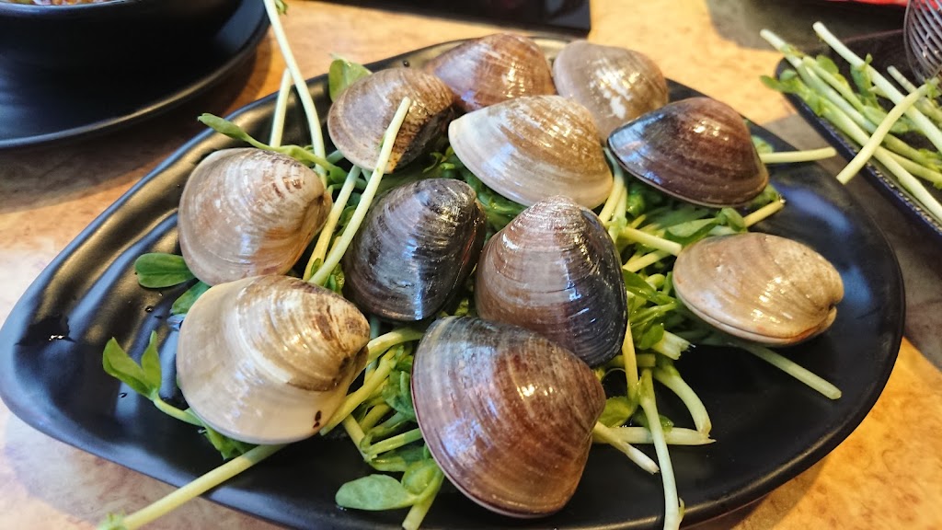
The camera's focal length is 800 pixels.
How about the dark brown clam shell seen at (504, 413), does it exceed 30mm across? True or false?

True.

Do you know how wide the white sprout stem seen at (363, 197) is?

4mm.

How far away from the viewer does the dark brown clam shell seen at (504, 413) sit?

215mm.

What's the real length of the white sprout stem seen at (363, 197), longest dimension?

70mm.

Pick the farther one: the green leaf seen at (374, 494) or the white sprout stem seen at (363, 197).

The white sprout stem.

